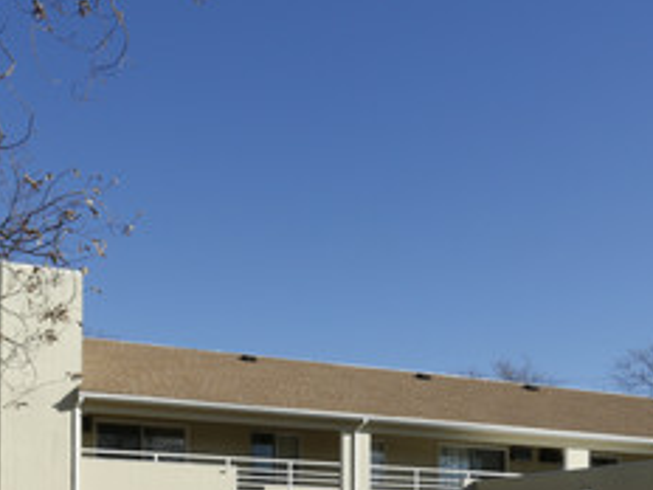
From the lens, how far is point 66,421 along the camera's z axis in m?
27.7

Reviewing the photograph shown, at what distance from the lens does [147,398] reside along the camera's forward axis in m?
29.5

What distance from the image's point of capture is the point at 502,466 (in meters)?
40.0

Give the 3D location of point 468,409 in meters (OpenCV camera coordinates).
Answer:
(3.82, 4.52, 37.91)

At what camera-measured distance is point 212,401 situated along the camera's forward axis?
31148 millimetres

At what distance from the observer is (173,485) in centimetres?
3035

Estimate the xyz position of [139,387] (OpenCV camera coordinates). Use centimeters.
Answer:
(-419, 320, 3032)

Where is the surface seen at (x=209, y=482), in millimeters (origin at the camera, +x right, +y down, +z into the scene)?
(-2657, 5460, 30961)

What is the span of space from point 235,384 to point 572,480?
27.8ft

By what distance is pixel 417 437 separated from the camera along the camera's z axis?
37.7 meters

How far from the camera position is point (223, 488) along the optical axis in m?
31.1

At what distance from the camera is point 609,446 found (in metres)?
39.7

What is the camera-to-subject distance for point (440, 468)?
37.9 meters
